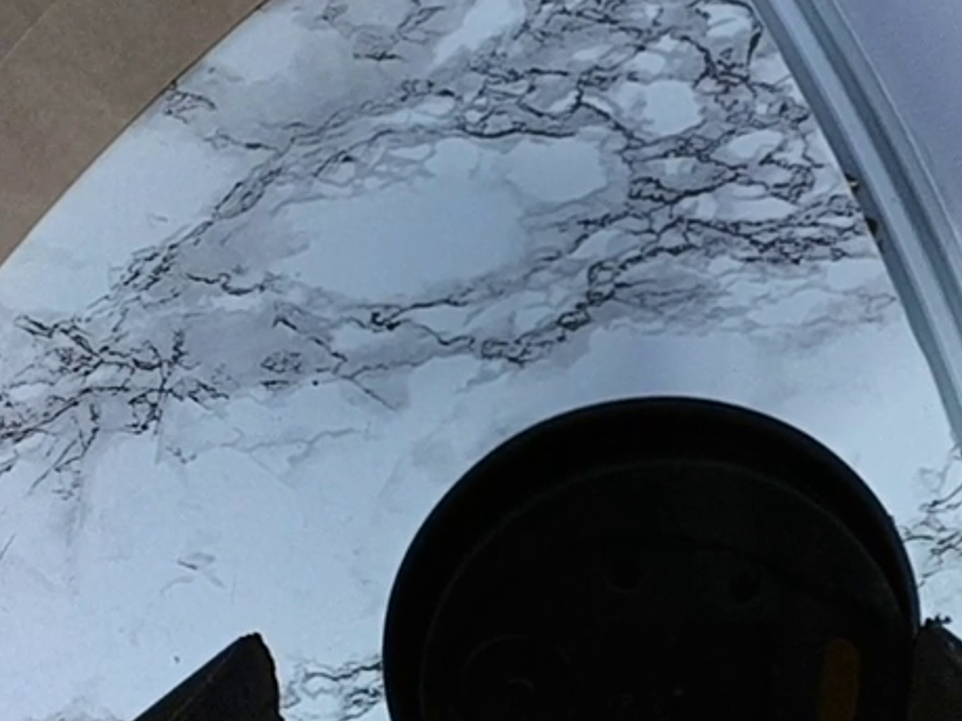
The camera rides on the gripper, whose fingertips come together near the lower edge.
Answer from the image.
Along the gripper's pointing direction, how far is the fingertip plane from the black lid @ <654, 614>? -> Roughly 0.5 inches ahead of the tips.
